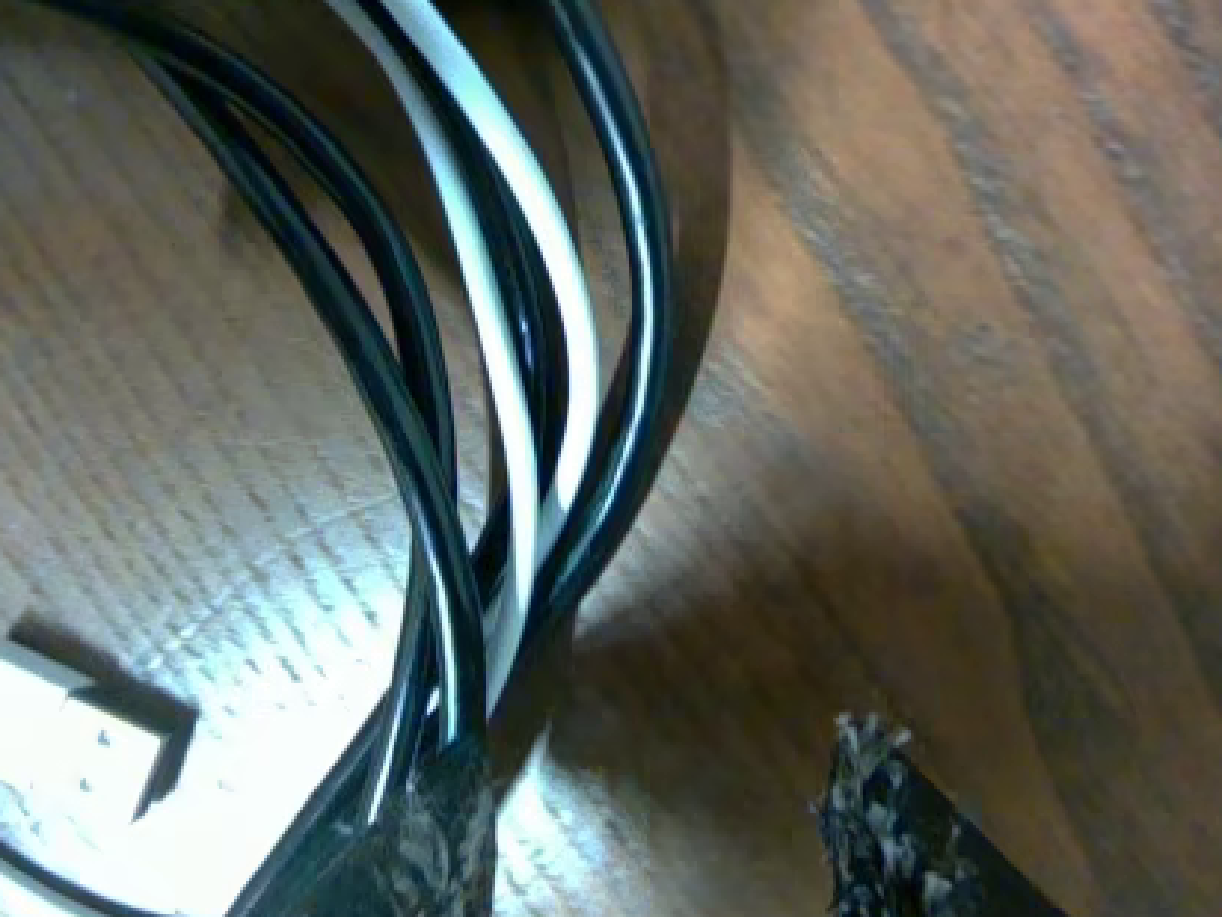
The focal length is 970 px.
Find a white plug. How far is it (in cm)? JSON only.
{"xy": [19, 728], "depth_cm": 11.4}
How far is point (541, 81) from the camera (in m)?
0.099
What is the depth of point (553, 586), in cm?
10.2
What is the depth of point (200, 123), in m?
0.103
